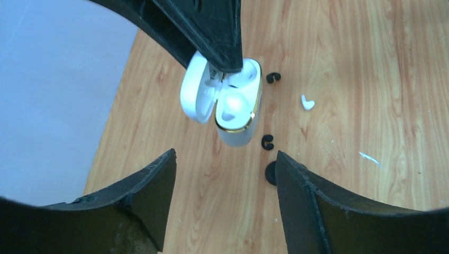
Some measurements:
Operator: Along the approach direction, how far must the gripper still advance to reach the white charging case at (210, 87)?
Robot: 16 millimetres
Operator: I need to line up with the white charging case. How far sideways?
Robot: left 8 millimetres
